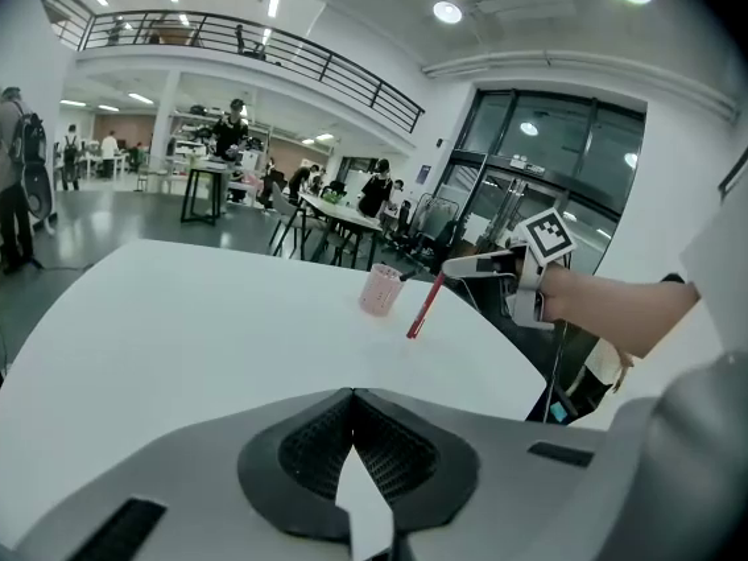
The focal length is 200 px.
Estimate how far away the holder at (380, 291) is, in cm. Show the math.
Actual size ≈ 8.0 cm
Opposite edges: (364, 284), (395, 297)
Apparent size = √((395 - 364)² + (297 - 284)²) = 34 px
Depth = focal length · actual size / apparent size = 200 · 8.0 / 34 = 47.1 cm
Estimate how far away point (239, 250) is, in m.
2.075
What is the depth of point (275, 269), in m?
0.485
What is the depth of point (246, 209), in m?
3.614
